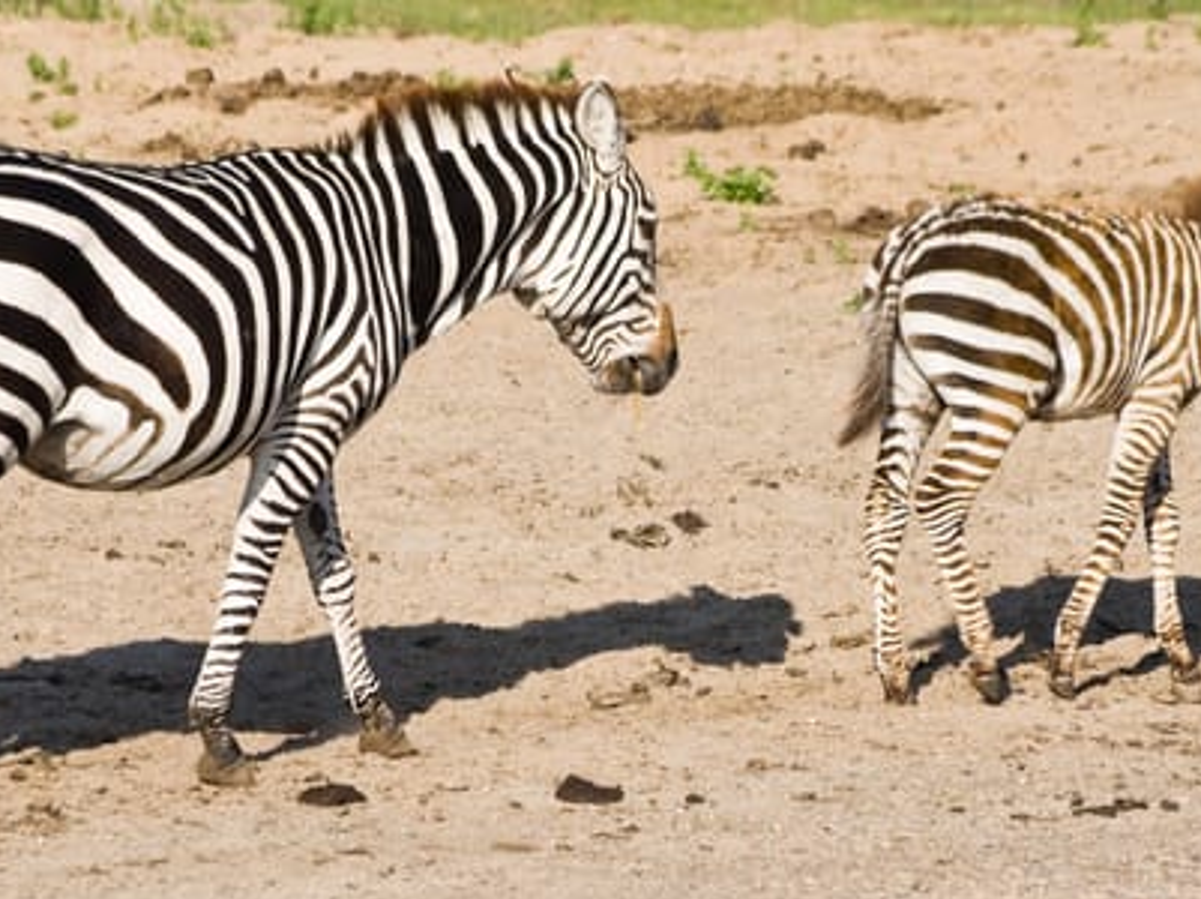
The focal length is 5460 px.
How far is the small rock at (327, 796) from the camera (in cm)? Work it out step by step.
Endpoints: (296, 796), (366, 796)
Actual size ≈ 20.9 cm
Size in pixels = 366 − 296 = 70 px
Depth = focal length × actual size / size in pixels = 5460 × 20.9 / 70 = 1630.2 cm
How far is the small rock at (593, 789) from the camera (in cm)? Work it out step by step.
Endpoints: (555, 786), (624, 798)
Actual size ≈ 21.0 cm
Size in pixels = √((624 − 555)² + (798 − 786)²) = 70 px
Depth = focal length × actual size / size in pixels = 5460 × 21.0 / 70 = 1638.0 cm
